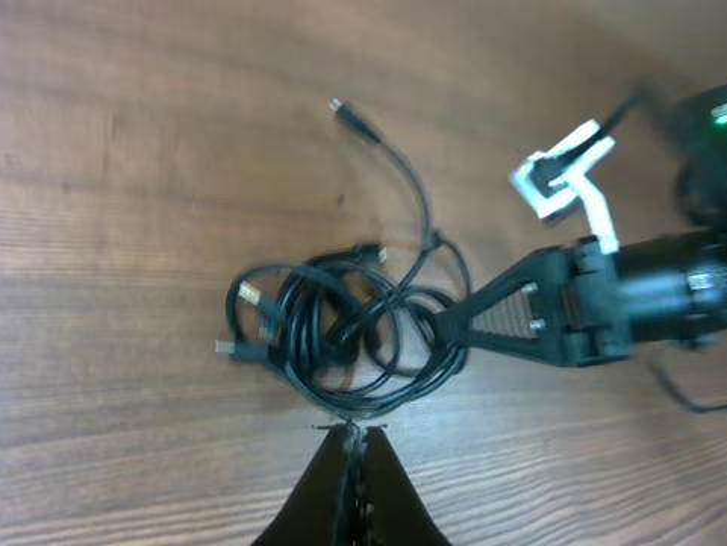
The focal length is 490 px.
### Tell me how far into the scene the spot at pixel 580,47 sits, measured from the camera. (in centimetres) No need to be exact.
62

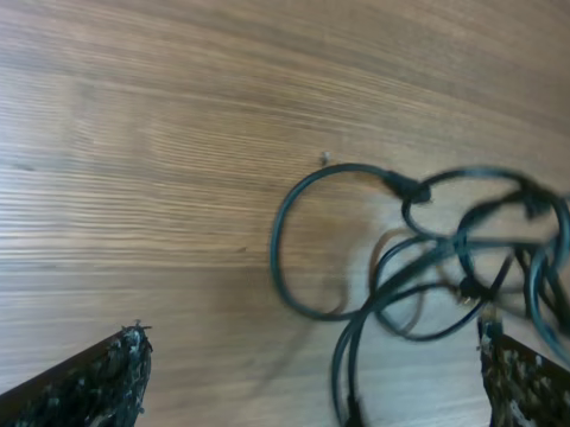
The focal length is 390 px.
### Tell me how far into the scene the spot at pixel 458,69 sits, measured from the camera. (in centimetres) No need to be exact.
33

